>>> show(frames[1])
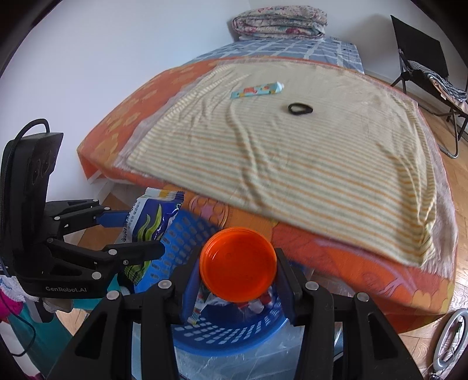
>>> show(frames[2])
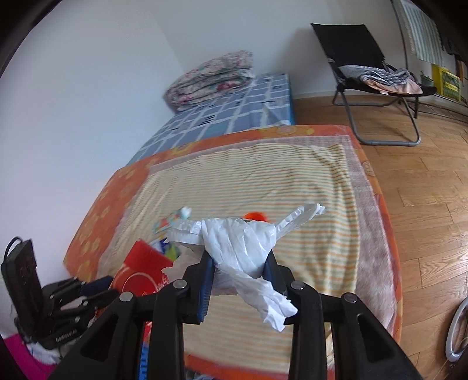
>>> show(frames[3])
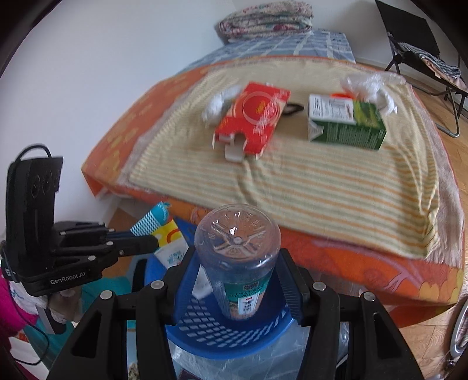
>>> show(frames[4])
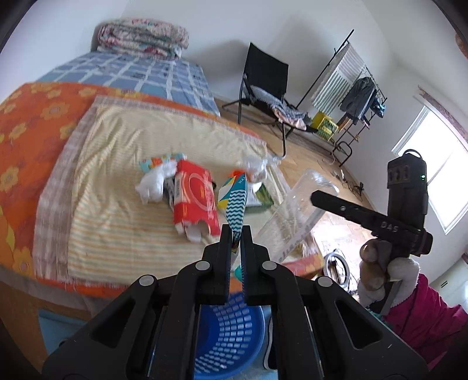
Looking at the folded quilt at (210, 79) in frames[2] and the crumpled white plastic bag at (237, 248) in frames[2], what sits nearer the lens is the crumpled white plastic bag.
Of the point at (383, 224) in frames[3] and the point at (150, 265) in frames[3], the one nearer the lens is the point at (383, 224) in frames[3].
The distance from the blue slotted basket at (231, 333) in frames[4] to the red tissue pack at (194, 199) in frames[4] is 350 mm.
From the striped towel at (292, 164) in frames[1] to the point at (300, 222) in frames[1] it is 77 mm.
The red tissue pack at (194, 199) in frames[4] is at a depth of 307 mm.
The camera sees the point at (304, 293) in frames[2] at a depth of 70 mm.
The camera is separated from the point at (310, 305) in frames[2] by 61 mm.
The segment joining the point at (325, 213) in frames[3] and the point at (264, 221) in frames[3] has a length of 98 mm.
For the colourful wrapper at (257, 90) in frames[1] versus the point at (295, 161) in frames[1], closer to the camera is the point at (295, 161) in frames[1].
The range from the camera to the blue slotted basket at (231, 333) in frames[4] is 334 mm.
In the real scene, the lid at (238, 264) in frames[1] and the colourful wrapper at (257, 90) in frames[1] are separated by 330 mm, point to point.
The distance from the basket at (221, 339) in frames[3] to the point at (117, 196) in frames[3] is 877 mm.
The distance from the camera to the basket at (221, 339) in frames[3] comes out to 236 mm.
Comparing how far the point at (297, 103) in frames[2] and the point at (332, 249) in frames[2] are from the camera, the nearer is the point at (332, 249) in frames[2].
